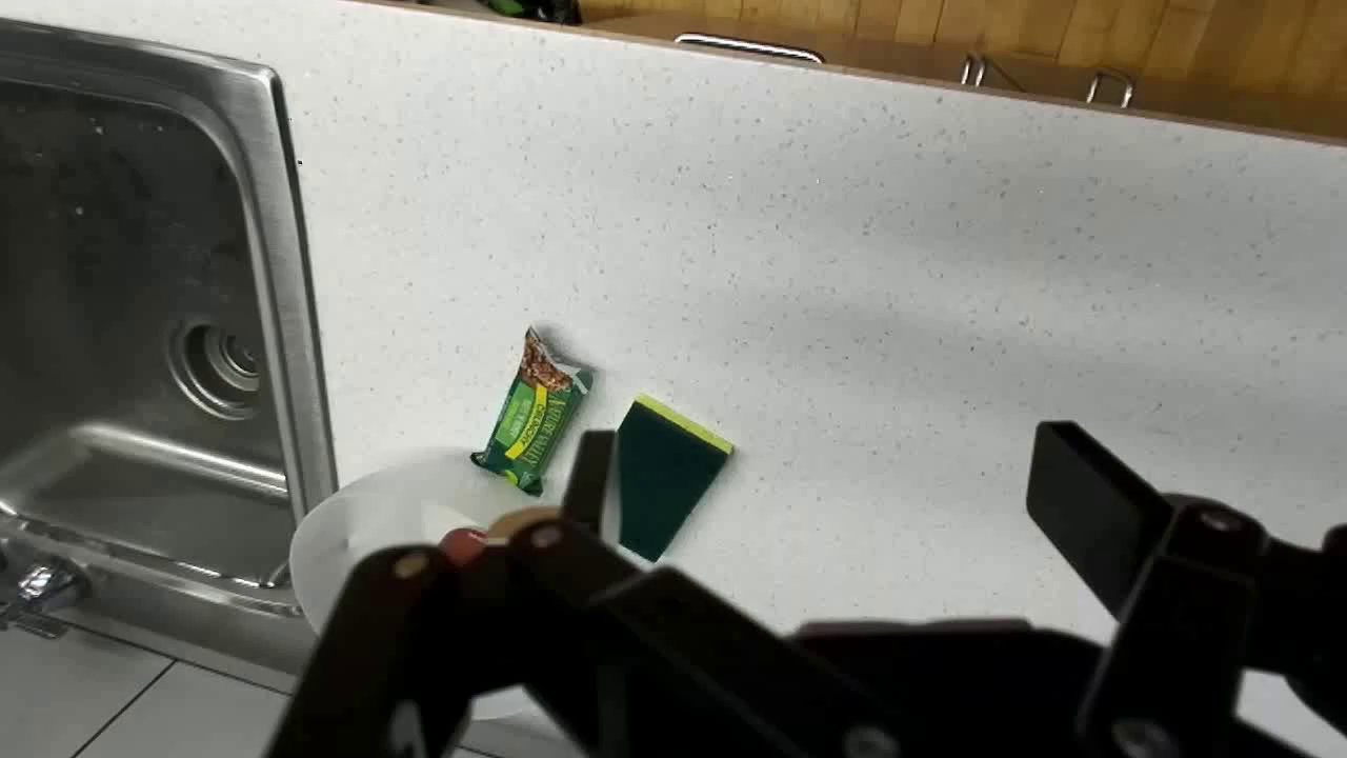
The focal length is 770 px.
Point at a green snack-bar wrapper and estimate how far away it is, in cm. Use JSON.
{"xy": [549, 387], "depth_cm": 48.9}
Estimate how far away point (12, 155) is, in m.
0.698
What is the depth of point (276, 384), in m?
0.573
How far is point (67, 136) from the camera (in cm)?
67.5
